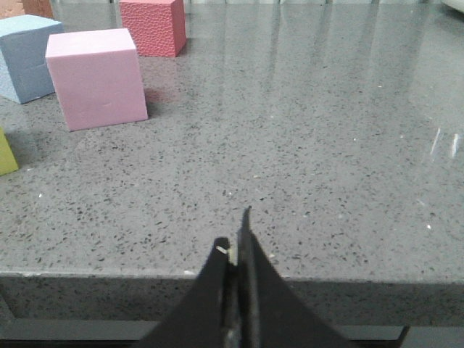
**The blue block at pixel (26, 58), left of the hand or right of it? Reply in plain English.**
The blue block at pixel (26, 58) lies to the gripper's left.

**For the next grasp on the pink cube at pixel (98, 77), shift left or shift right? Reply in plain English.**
With respect to the fingers, the pink cube at pixel (98, 77) is located on the left.

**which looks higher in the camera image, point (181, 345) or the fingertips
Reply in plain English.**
The fingertips are higher in the camera image.

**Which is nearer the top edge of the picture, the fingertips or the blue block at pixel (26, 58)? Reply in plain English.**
The blue block at pixel (26, 58) is nearer the top of the picture than the fingertips.

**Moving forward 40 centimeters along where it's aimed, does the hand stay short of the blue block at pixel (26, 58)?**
No

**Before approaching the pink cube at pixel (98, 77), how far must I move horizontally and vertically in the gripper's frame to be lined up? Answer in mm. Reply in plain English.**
The sideways and vertical offset from the gripper's axis to the pink cube at pixel (98, 77) is 102 millimeters left and 39 millimeters up.

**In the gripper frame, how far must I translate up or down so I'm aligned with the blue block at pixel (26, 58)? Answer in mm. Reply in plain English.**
The up/down offset of the blue block at pixel (26, 58) from the tool axis, in the gripper's own frame, is 48 millimeters up.

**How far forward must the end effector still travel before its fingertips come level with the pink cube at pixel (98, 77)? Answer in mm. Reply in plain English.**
The along-axis distance from the fingertips to the pink cube at pixel (98, 77) works out to 175 millimeters.

